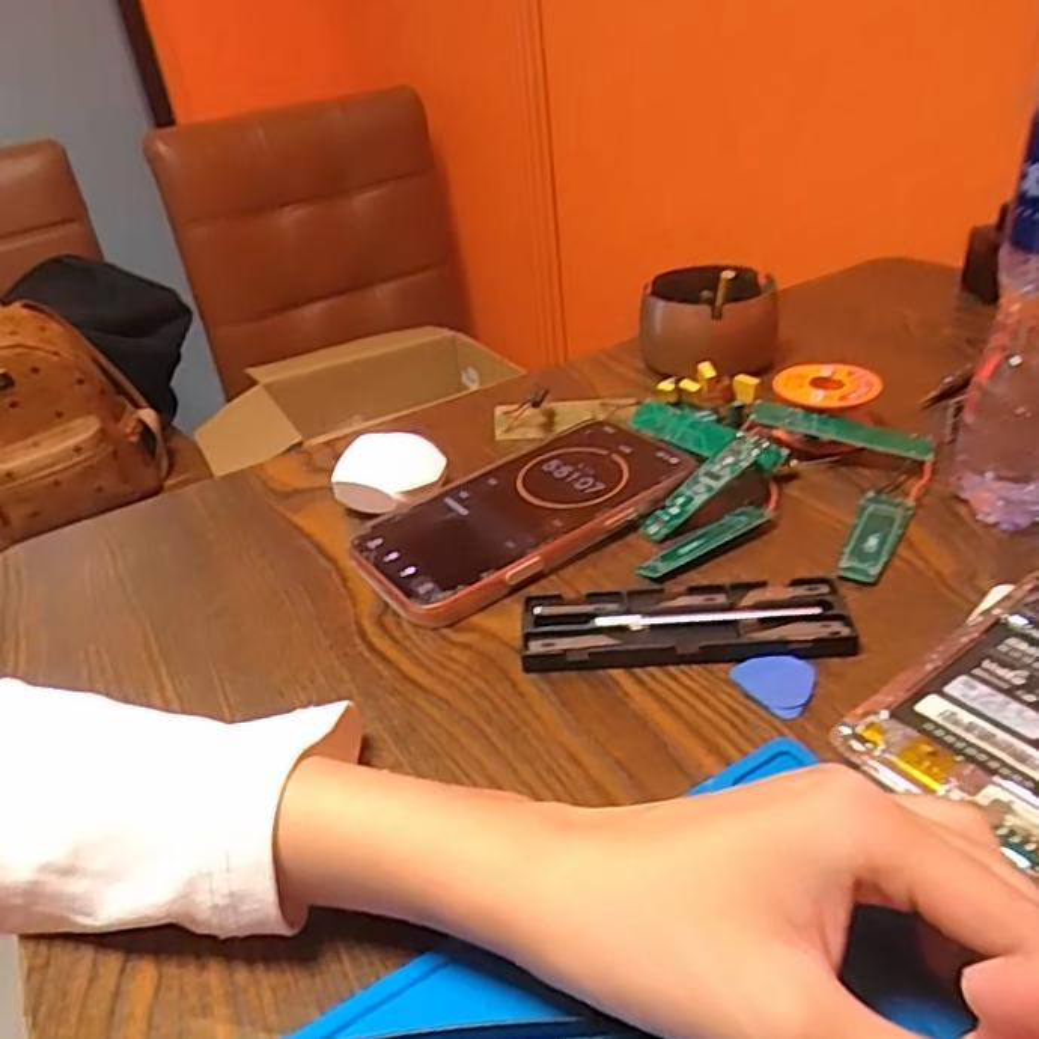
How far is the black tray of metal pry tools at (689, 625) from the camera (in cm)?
33.9
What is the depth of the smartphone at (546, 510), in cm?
41.3
